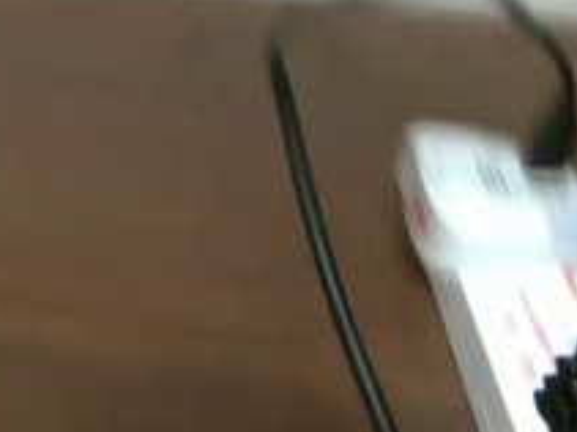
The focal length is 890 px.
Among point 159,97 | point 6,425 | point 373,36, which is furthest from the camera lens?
point 373,36

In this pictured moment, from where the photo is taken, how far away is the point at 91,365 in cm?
32.7

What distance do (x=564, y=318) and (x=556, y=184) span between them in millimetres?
51

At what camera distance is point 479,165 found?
374mm

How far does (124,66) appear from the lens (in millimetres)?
498

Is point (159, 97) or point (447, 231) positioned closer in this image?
point (447, 231)

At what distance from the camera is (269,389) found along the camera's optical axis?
337 mm

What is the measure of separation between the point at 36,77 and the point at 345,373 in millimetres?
240

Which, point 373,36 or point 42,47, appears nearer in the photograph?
point 42,47

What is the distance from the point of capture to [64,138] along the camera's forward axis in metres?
0.434

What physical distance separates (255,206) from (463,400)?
0.403 feet

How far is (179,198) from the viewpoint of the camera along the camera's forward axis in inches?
16.30

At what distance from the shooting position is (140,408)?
1.040ft

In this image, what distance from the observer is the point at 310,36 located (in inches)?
22.29

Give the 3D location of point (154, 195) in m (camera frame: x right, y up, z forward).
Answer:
(-0.063, 0.009, 0.412)

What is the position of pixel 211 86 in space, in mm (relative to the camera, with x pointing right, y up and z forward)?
(-43, 73, 498)

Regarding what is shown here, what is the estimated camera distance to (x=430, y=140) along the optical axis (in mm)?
393

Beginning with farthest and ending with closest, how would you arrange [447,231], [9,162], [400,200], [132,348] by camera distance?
1. [400,200]
2. [9,162]
3. [447,231]
4. [132,348]

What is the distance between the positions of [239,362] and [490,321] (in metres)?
0.093

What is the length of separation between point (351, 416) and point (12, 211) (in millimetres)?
166

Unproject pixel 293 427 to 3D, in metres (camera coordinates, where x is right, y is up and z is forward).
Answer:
(0.000, -0.073, 0.326)

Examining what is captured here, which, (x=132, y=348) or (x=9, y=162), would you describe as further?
(x=9, y=162)

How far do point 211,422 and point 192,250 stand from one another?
0.090m
